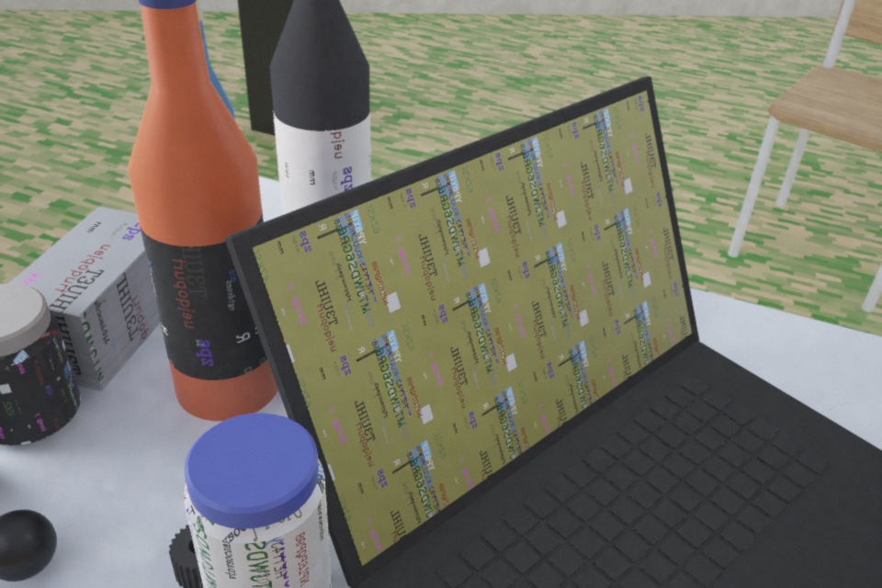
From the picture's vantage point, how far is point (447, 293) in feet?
1.614

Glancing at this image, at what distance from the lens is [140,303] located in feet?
2.052

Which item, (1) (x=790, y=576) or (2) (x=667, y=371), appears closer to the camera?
(1) (x=790, y=576)

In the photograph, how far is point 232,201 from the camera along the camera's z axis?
1.587 ft

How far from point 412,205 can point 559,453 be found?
20.5 cm

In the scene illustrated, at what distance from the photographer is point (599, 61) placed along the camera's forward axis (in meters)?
3.526

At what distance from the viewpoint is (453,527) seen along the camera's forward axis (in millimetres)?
501

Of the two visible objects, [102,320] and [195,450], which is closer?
[195,450]

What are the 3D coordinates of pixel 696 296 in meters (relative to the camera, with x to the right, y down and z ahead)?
(0.228, 0.002, 0.724)

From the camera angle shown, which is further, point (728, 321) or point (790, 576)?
point (728, 321)

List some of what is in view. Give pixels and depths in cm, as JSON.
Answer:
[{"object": "laptop", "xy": [543, 379], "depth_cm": 54.8}, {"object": "jar", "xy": [258, 505], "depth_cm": 36.5}]

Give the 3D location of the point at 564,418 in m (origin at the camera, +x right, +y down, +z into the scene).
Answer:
(0.086, 0.086, 0.564)

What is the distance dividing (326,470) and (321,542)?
0.048m

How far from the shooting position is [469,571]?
477 mm

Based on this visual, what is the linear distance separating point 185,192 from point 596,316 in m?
0.290

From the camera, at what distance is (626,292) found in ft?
1.953

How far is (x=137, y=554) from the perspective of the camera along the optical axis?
490 mm

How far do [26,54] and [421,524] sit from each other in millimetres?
3458
